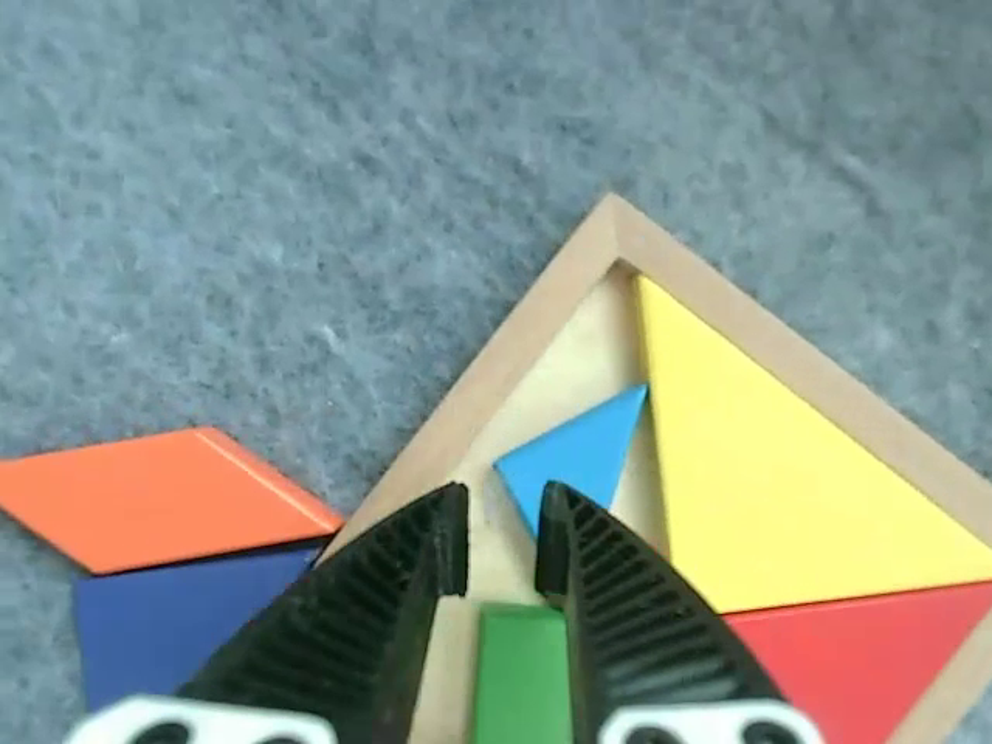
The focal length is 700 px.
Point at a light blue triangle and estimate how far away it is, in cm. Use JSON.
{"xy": [582, 450], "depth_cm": 13.9}
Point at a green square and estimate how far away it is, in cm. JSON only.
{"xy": [520, 668], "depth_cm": 13.7}
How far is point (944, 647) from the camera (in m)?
0.138
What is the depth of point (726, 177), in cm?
14.7
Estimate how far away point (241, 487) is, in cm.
13.8
